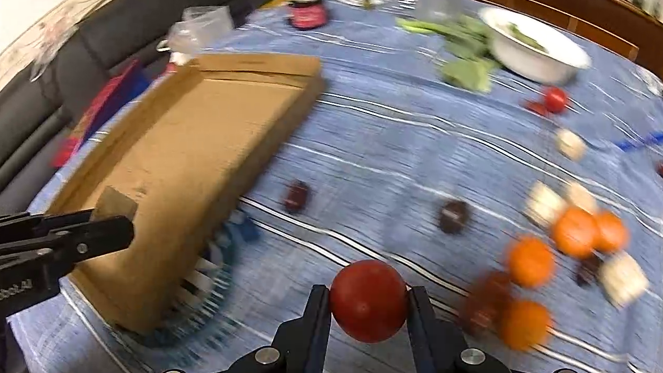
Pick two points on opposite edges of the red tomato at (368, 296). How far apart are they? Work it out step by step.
Physical size ≈ 3.1 cm
Opposite edges: (368, 260), (368, 342)
Apparent size = 342 - 260 = 82 px
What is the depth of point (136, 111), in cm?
30.2
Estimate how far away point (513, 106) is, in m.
0.296
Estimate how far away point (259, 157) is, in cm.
25.5
